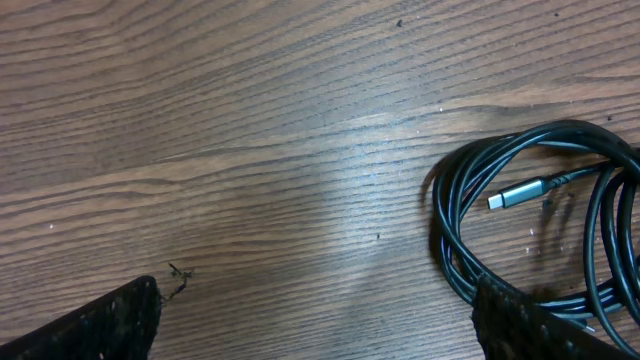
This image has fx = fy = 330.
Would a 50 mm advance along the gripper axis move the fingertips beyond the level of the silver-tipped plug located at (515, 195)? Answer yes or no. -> no
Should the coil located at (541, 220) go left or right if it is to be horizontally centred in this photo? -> left
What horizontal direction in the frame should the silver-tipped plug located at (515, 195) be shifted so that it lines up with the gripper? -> left
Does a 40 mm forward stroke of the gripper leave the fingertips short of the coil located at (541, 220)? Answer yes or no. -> yes
